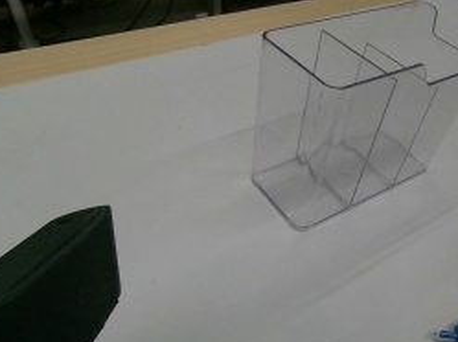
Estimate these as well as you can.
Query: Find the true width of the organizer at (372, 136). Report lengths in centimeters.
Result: About 14.3 cm.
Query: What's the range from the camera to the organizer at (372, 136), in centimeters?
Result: About 21.9 cm.
